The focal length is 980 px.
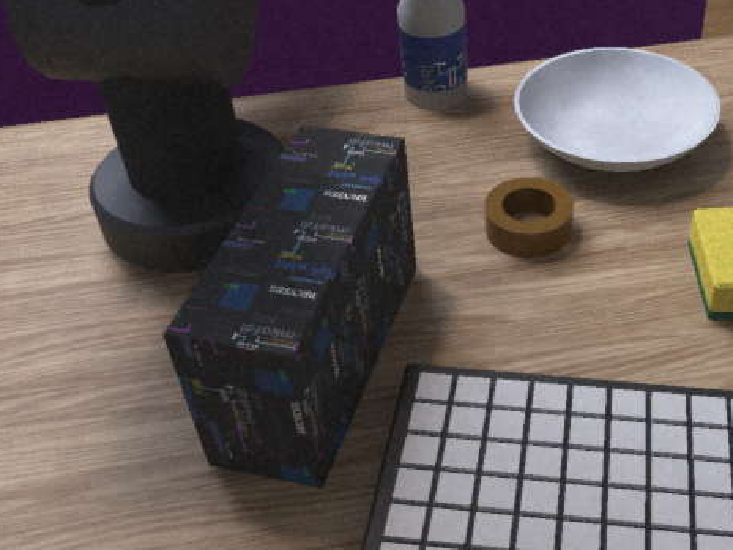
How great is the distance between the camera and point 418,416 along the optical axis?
46.9 centimetres

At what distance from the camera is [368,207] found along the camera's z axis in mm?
467

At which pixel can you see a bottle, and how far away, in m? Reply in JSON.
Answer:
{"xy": [432, 37], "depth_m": 0.645}

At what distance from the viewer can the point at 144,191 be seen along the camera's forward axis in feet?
1.903

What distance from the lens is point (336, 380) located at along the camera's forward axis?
46.0 centimetres

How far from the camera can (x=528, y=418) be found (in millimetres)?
464

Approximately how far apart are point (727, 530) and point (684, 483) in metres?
0.028

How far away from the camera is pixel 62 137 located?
701 millimetres

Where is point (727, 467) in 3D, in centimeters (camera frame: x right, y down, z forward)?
(16.2, 8.7, 42.8)

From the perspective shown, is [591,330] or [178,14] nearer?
[178,14]

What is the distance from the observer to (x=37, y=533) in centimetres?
46.8

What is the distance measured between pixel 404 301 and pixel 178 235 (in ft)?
0.431

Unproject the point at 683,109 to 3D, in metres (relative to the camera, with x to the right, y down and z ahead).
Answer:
(0.213, -0.112, 0.638)

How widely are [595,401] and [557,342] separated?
0.058 meters

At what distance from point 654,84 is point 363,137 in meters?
0.259

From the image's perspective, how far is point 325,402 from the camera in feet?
1.476
